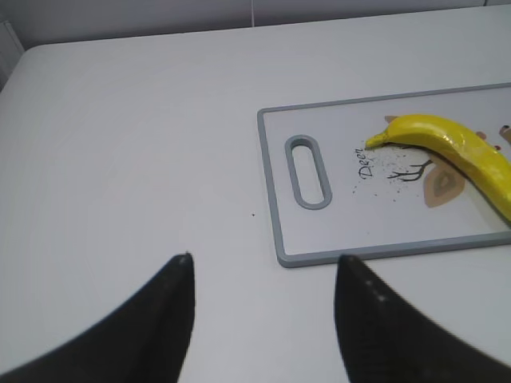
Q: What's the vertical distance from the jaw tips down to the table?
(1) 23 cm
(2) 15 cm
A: 1
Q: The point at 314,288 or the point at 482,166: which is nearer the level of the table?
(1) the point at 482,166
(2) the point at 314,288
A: 2
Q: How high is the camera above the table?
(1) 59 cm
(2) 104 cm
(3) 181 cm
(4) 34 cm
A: 4
